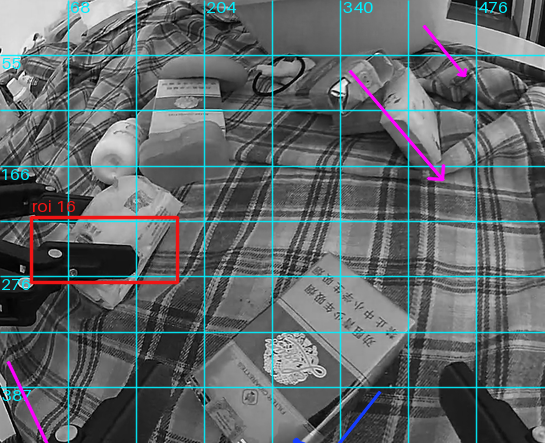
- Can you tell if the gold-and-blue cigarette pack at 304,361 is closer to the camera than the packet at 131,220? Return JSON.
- {"value": true}
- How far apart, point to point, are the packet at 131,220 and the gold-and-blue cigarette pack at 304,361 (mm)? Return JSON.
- {"value_mm": 117}
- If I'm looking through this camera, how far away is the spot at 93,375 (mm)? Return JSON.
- {"value_mm": 153}
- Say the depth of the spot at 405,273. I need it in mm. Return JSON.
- {"value_mm": 153}
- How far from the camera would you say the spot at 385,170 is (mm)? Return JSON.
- {"value_mm": 196}
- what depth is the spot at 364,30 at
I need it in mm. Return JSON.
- {"value_mm": 250}
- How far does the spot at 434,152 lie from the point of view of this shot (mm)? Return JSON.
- {"value_mm": 179}
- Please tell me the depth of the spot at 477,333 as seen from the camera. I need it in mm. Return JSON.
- {"value_mm": 125}
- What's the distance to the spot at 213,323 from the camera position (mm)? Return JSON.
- {"value_mm": 159}
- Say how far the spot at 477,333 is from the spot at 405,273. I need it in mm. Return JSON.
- {"value_mm": 47}
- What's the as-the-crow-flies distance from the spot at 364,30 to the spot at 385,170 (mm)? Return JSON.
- {"value_mm": 149}
